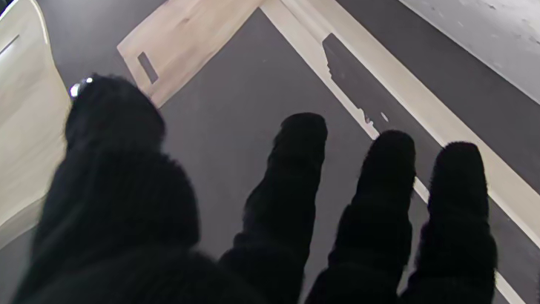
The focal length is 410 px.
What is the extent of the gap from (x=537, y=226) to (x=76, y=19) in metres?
0.910

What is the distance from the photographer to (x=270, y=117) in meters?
0.607

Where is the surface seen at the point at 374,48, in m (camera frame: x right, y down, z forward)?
(0.139, -0.136, 0.511)

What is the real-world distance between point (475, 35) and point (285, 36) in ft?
1.086

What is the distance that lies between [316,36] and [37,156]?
0.541m

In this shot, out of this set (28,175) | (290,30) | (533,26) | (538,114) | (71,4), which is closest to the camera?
(533,26)

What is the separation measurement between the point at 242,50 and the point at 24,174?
447mm

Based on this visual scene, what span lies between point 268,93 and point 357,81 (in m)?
0.146

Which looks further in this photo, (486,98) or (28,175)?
(28,175)

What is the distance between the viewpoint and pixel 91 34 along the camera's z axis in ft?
2.764

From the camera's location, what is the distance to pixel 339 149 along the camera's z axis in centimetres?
54.2

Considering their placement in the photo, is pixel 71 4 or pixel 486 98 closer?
pixel 486 98

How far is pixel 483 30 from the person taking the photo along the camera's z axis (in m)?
0.332

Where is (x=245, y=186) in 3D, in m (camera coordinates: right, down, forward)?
(-0.032, 0.047, 0.594)

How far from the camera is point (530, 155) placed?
0.397m

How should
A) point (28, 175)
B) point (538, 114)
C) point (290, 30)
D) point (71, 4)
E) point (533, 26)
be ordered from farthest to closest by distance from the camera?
1. point (71, 4)
2. point (28, 175)
3. point (290, 30)
4. point (538, 114)
5. point (533, 26)

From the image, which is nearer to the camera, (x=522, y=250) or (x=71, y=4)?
(x=522, y=250)

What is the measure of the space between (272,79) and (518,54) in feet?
1.211

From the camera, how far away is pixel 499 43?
32.9 cm

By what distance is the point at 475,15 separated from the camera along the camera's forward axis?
1.058 ft

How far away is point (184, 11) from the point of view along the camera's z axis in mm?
753

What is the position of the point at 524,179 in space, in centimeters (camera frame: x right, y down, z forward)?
(25.6, 2.7, 39.1)

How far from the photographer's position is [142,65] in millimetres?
759
